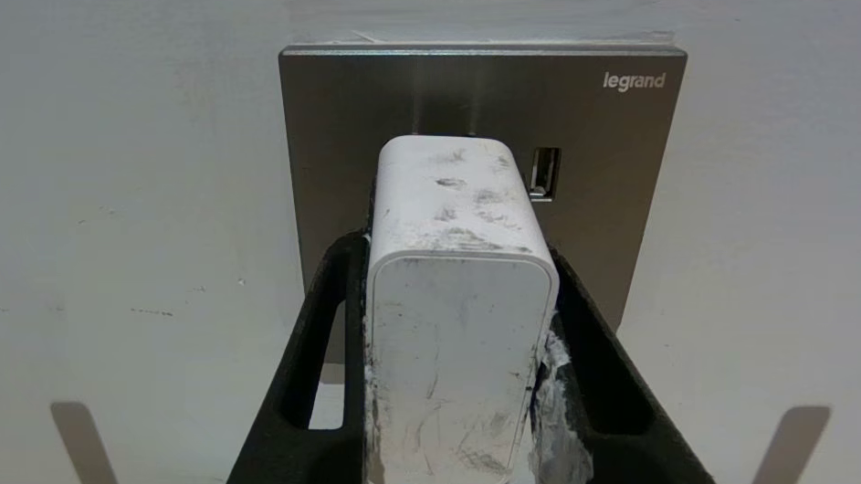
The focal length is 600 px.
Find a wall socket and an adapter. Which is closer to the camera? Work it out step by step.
Wall socket: pixel (608, 135), depth ~ 12.8 cm
Adapter: pixel (459, 345), depth ~ 9.8 cm
Compare the depths: 9.8 < 12.8
Closer to the camera: adapter
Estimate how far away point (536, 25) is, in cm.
12.6
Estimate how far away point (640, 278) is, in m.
0.16
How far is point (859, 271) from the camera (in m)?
0.15
